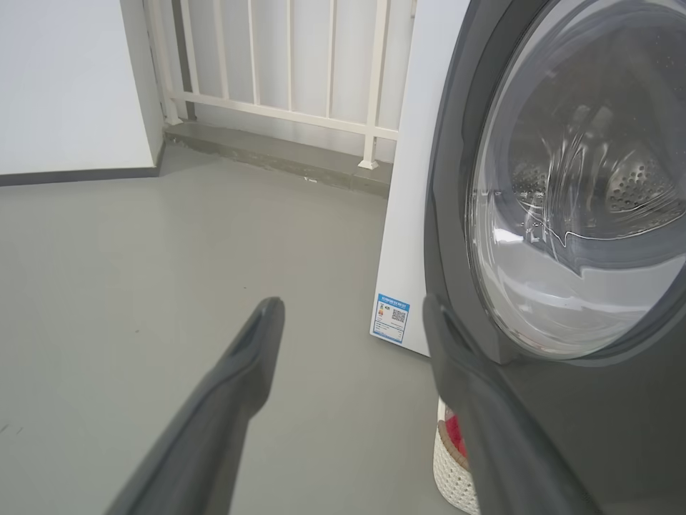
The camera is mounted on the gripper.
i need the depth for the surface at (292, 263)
About 99.7cm from the camera.
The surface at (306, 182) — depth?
I'd estimate 147.1cm.
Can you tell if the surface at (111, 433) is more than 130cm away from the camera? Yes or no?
No.
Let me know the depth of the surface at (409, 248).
Its depth is about 60.5cm.
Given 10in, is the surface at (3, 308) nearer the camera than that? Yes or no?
No.
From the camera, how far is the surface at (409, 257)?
It's about 61.5cm away.
